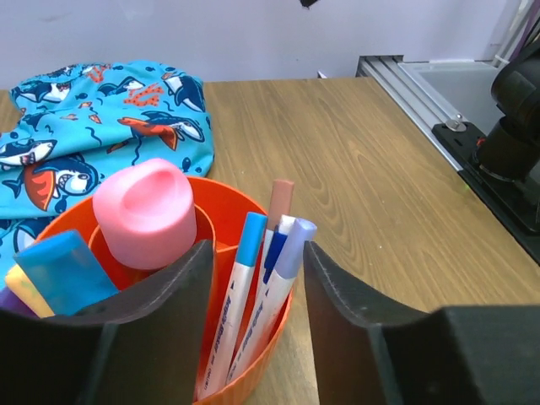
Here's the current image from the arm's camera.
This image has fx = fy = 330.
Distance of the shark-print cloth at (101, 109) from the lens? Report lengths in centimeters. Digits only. 35.4
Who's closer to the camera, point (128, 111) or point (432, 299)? point (432, 299)
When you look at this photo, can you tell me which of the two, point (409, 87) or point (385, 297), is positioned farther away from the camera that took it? point (409, 87)
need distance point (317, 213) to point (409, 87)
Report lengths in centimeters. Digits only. 35.4
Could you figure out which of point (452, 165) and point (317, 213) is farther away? point (452, 165)
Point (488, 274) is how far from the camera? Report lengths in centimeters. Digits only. 31.9
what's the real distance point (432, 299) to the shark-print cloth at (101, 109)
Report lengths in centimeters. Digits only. 38.3
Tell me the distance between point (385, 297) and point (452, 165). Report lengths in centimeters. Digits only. 41.0
